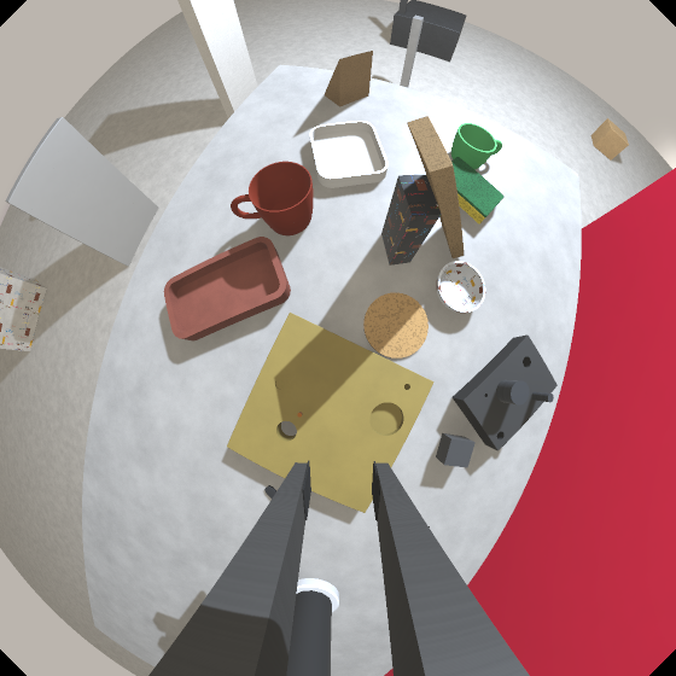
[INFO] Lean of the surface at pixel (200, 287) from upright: 90 degrees
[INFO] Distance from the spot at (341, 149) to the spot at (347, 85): 15cm
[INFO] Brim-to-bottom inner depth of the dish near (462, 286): 2cm
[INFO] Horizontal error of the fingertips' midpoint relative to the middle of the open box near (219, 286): 22cm
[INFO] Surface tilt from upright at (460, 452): 90 degrees
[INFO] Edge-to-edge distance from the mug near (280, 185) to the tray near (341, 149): 4cm
